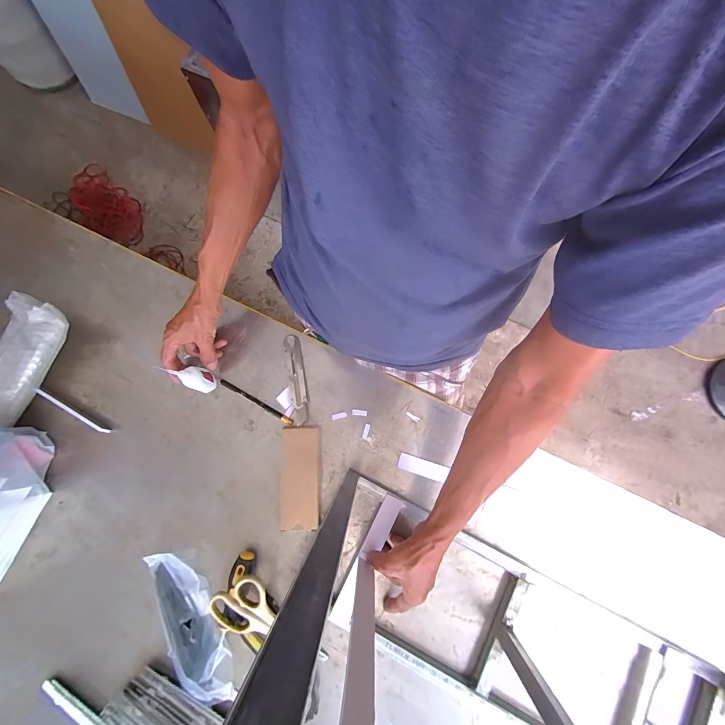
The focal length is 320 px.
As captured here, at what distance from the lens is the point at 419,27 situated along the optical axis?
0.147m

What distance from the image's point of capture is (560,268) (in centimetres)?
25.1

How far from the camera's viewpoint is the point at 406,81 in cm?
16.6

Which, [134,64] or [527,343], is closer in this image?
[527,343]

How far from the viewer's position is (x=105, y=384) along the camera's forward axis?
22.37 inches

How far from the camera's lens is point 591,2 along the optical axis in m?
0.124

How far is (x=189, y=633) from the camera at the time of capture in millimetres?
475

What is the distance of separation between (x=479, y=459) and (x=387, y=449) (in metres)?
0.203

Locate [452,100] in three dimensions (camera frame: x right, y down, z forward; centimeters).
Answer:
(4.7, -13.6, 16.8)

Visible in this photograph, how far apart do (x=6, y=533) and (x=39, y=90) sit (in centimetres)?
210.4

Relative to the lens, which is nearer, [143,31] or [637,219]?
[637,219]

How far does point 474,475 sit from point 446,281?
0.732ft

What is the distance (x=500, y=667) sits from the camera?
458mm

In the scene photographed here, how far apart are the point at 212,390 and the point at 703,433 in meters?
1.778

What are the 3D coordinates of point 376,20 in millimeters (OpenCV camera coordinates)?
(7, -162, 152)

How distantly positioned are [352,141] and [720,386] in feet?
6.110

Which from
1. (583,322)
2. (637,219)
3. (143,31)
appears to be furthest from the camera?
(143,31)

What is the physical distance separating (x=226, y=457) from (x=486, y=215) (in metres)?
0.520

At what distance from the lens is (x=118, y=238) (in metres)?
1.434

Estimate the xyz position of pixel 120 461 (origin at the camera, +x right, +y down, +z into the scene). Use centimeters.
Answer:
(-40.6, 16.7, 54.2)

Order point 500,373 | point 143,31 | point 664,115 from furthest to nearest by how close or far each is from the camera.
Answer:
point 143,31, point 500,373, point 664,115

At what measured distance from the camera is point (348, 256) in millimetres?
299

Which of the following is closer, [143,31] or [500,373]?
[500,373]
